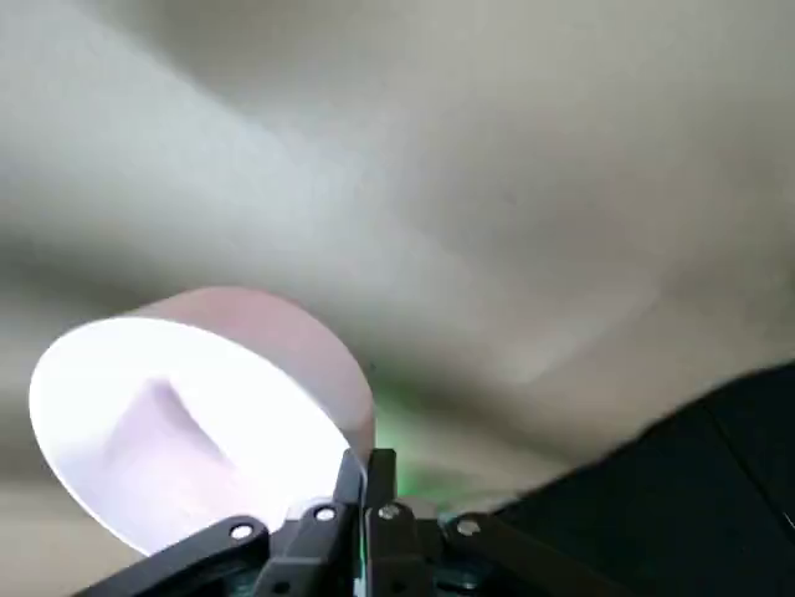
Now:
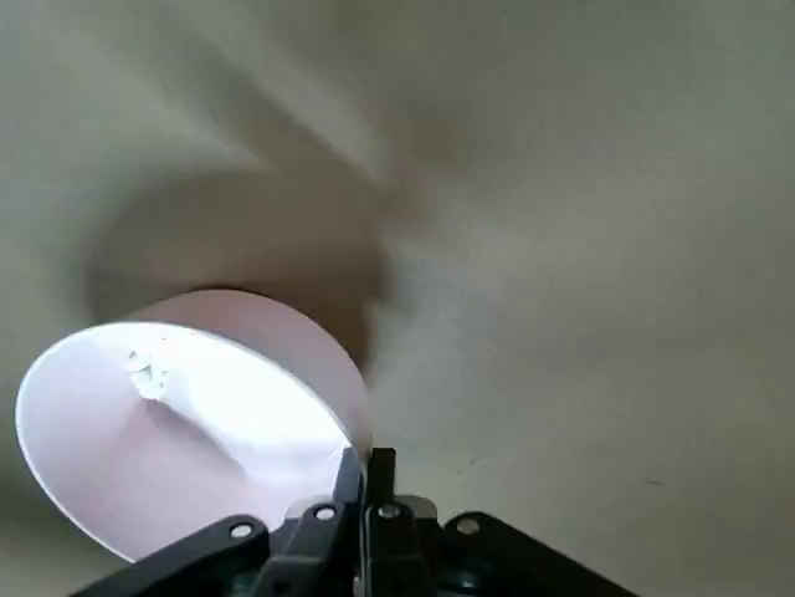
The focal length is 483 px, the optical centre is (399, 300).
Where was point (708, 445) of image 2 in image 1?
[543, 152]
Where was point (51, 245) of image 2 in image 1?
out of view
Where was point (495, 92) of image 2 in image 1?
out of view
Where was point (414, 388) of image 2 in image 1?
[309, 92]
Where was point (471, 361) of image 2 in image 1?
[351, 60]
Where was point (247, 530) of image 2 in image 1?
on the gripper
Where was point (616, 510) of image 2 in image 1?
[485, 227]
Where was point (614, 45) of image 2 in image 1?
out of view
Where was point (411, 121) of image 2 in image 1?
out of view
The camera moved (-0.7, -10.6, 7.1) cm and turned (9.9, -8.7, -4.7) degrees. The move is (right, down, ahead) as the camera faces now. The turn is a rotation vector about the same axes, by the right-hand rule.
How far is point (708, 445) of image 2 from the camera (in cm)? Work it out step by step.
Same point in image 1: (543, 152)
Lens distortion: small
Without the rotation = (543, 152) rotated by (-9.9, 8.7, 4.7) degrees = (629, 249)
Disparity in y = 249 - 445 = -196 px
Pixels from centre = 249 - 300 = -51 px
Depth = (focal length * move down - pixels from centre * move ahead) / disparity = (483 * (-10.6) - (-51) * 7.1) / (-196) = (-5119.8 - (-362.1)) / (-196) = -4757.7 / (-196) = 24.3 cm
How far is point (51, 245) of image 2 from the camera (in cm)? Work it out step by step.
Same point in image 1: out of view, so can't triangulate
Depth by eye: about 16.2 cm
